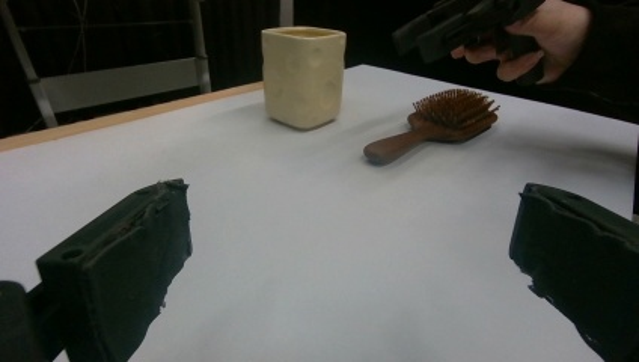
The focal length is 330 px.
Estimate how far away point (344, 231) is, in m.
0.253
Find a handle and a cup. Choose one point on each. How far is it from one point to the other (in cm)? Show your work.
Handle: pixel (382, 151), depth ≈ 33.9 cm
Cup: pixel (302, 49), depth ≈ 35.7 cm
Offset across the image ≈ 14.1 cm
Depth offset = 35.7 - 33.9 = 1.8 cm
Total distance = sqrt(offset across the image^2 + depth offset^2) = sqrt(14.1^2 + 1.8^2) = 14.2 cm
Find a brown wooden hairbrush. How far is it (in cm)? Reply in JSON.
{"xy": [454, 115], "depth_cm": 41.2}
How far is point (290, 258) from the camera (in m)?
0.226
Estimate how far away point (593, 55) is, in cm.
33.1
